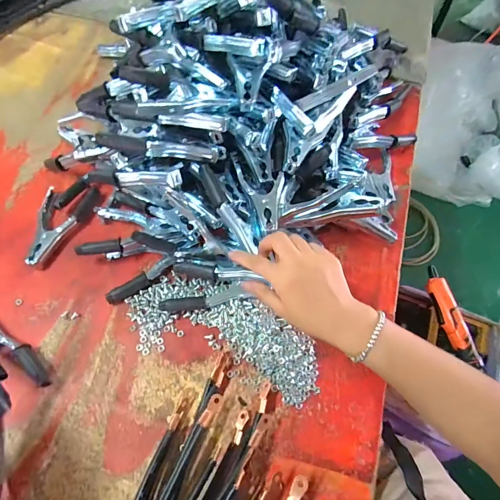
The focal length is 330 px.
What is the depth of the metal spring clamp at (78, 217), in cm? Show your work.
Endpoints: (96, 187), (27, 264)
Actual size ≈ 15.6 cm
Apparent size = √((96 - 27)² + (264 - 187)²) = 103 px
Distance = focal length × actual size / apparent size = 330 × 15.6 / 103 = 50.0 cm
